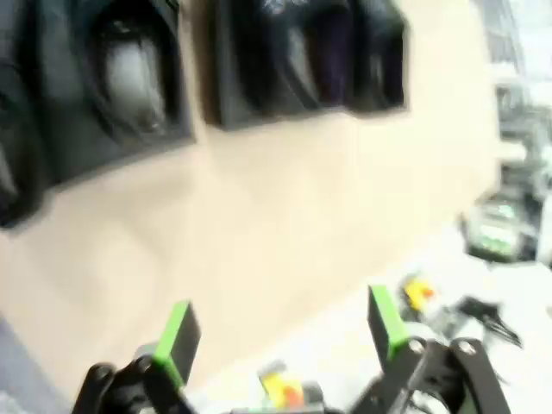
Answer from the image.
Along the camera's viewing axis, the shoes @ <130, 72> is 23.9 centimetres out.
Looking through the camera, the spot at pixel <97, 210> is about 31.9 centimetres away.
From the lens, the spot at pixel <454, 47> is about 60.2 centimetres away.
Looking through the camera, the spot at pixel <241, 377> is about 64.7 centimetres away.
